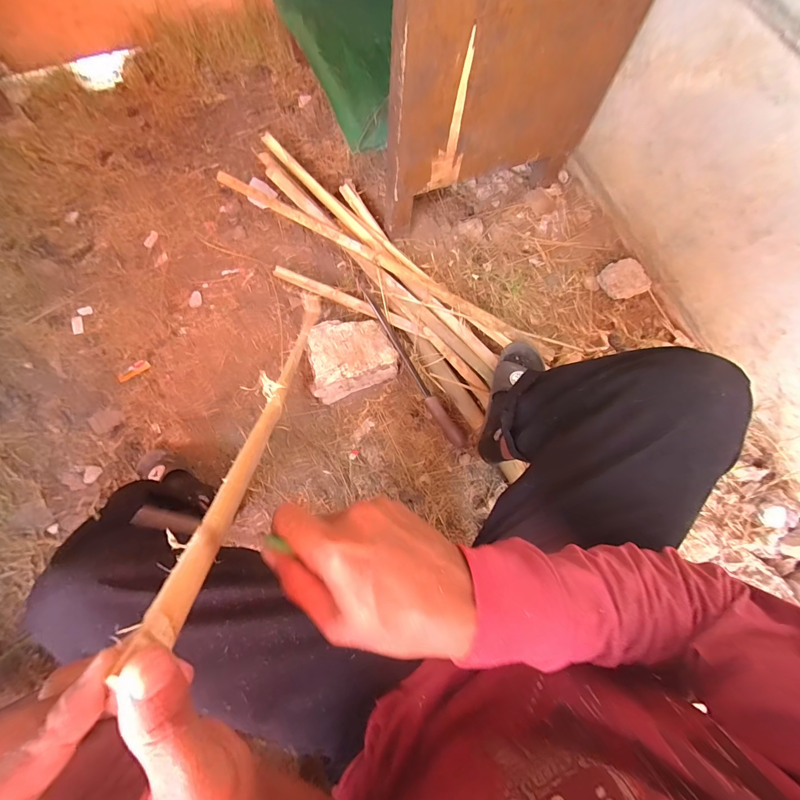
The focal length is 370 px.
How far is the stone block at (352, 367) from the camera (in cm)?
84.2
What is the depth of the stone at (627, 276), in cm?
89.3
